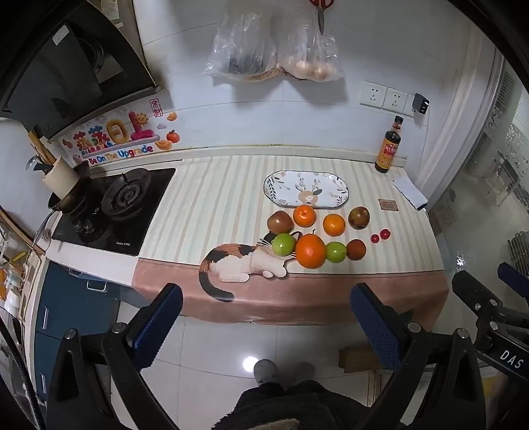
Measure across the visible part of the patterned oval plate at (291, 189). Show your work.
True size ≈ 27.8 cm
Edge pixels: (263, 187), (348, 191)
Size in the image = √((348 − 263)² + (191 − 187)²) = 85 px
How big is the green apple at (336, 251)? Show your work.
True size ≈ 5.4 cm
Edge pixels: (336, 241), (336, 263)
Size in the image = 263 − 241 = 22 px
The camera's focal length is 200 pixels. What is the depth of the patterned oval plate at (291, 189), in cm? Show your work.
Distance = focal length × true size / size in the image = 200 × 27.8 / 85 = 65.4 cm
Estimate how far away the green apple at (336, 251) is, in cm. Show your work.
Distance = focal length × true size / size in the image = 200 × 5.4 / 22 = 49.1 cm
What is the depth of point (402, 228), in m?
0.555
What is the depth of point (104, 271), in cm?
50.6
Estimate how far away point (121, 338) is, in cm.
5.8
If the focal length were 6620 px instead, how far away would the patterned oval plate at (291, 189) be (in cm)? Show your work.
Distance = focal length × true size / size in the image = 6620 × 27.8 / 85 = 2165.1 cm
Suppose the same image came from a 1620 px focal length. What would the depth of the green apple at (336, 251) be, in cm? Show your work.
Distance = focal length × true size / size in the image = 1620 × 5.4 / 22 = 397.6 cm
